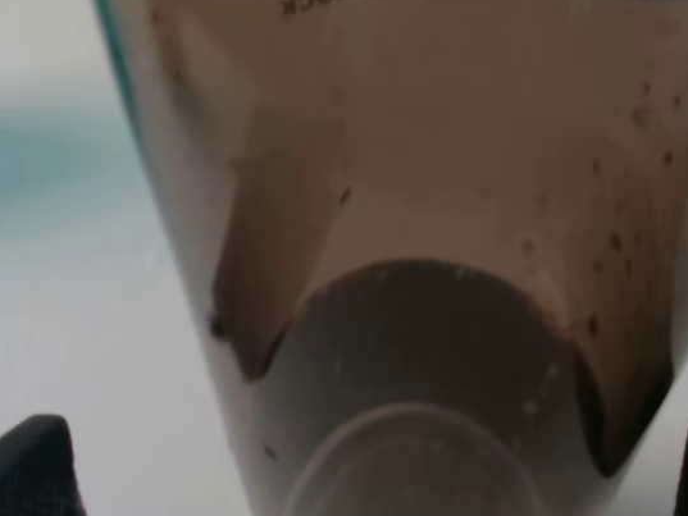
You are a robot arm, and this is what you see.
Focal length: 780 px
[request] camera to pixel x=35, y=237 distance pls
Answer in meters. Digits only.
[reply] 0.290
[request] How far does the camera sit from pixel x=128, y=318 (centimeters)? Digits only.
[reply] 26.8
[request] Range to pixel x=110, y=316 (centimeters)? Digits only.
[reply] 26.8
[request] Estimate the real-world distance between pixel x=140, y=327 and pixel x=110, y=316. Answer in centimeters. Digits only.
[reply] 1.1
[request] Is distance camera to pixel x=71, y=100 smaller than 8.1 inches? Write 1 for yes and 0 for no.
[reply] 0
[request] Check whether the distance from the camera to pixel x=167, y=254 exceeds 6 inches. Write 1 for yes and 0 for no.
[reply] 1
